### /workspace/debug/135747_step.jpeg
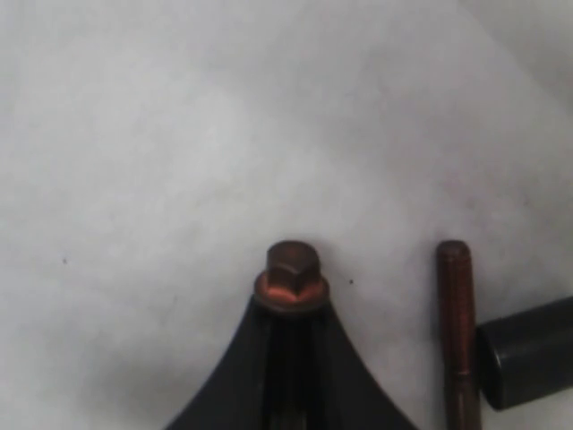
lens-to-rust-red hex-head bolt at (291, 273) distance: 100 mm
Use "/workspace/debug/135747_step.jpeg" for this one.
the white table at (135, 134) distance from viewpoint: 110 mm
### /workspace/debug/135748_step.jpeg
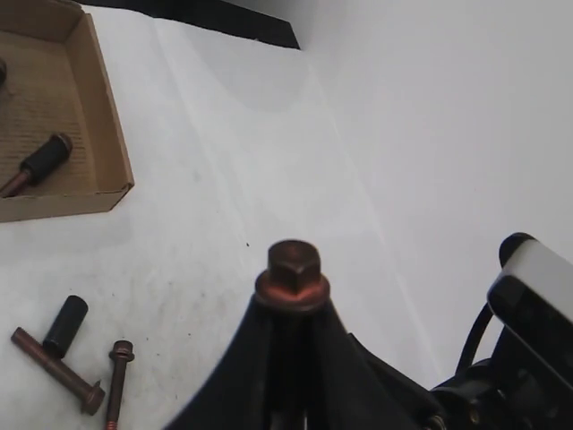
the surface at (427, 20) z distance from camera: 574 mm
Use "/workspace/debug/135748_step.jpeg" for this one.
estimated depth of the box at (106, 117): 362 mm
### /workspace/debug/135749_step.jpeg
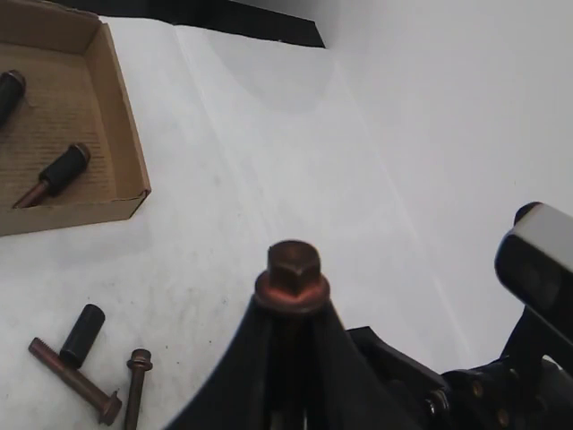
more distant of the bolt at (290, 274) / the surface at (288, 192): the surface at (288, 192)
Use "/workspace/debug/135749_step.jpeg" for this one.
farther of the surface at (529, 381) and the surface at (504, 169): the surface at (504, 169)
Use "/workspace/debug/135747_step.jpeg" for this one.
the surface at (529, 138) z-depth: 110 mm
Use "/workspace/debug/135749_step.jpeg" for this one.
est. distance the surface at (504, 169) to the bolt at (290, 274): 497 mm
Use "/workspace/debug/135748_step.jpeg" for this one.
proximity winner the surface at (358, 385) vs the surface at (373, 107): the surface at (358, 385)
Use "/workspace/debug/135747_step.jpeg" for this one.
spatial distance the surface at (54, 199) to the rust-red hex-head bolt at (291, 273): 65 mm
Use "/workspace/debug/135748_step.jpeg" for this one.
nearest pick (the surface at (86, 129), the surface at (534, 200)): the surface at (86, 129)
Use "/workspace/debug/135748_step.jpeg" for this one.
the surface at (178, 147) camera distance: 450 mm
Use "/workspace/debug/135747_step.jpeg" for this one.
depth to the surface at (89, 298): 121 mm
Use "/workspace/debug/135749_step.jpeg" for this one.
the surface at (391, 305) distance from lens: 525 mm
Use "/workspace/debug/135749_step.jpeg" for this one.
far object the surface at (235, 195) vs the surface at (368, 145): the surface at (368, 145)
